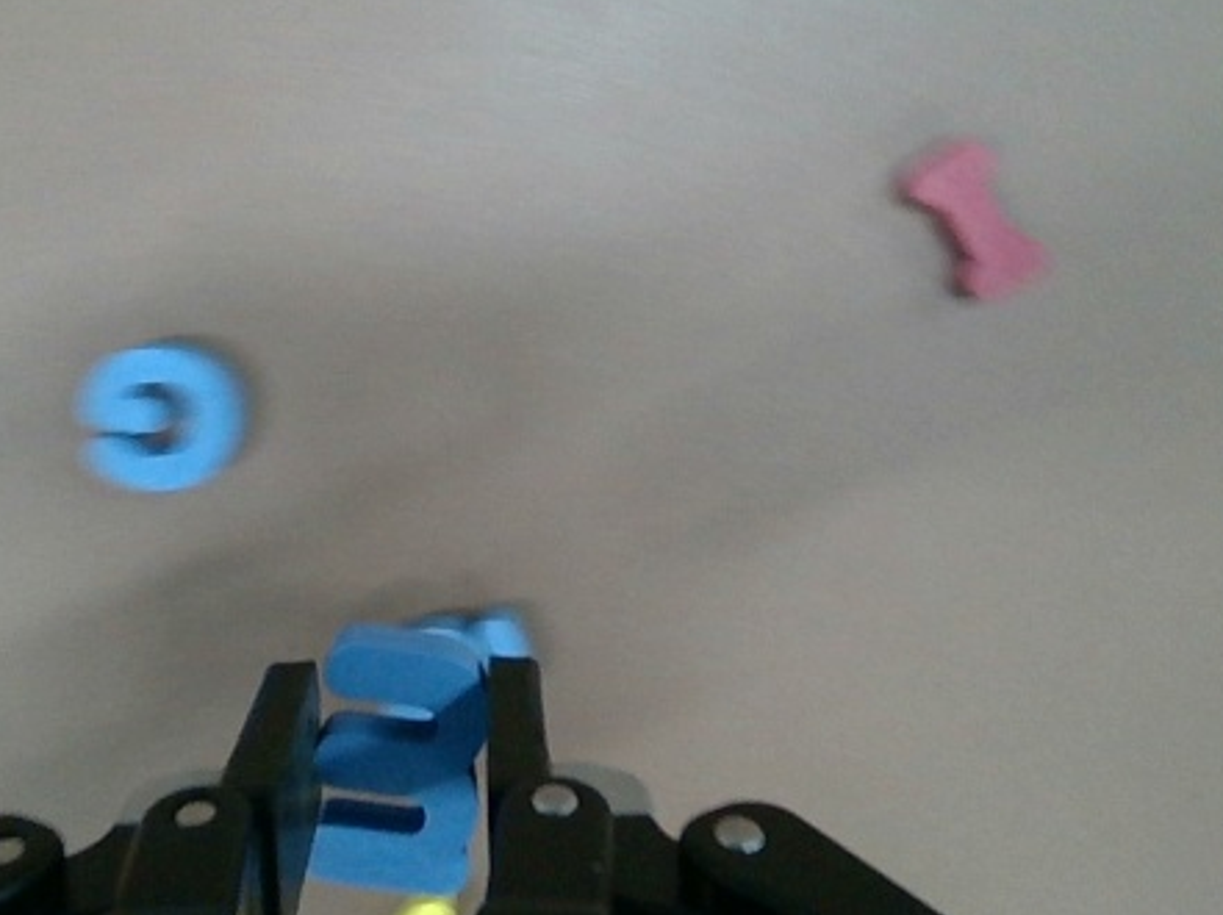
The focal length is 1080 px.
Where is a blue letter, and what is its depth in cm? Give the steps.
Pixel: (403, 750)
Edge pixels: (391, 887), (411, 630)
Span in the image = √((411 - 391)² + (887 - 630)²) = 258 px
Actual span ≈ 3.6 cm
Distance from the camera = focal length · actual span / span in the image = 1080 · 3.6 / 258 = 15.1 cm
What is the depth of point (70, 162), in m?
0.219
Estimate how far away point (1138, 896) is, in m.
0.246
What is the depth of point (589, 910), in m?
0.094
